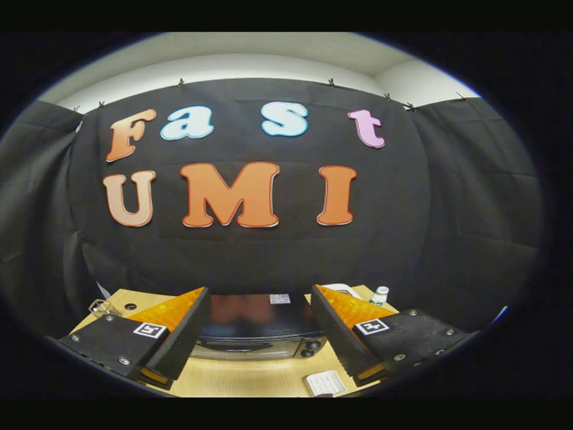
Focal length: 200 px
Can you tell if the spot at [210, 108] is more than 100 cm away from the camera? no
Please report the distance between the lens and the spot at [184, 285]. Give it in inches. Somewhere near 28 in.
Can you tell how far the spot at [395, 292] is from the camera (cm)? Depth: 89 cm.
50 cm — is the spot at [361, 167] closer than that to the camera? no
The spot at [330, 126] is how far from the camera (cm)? 73 cm from the camera.
